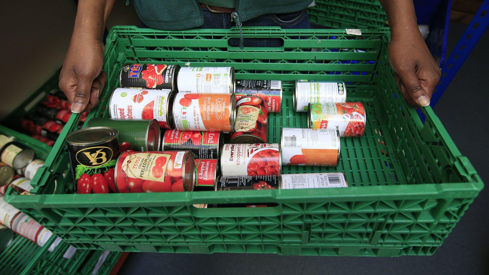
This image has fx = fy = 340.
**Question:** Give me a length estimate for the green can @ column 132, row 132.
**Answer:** 11.2 centimetres

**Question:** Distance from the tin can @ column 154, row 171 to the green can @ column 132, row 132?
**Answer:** 10.7 centimetres

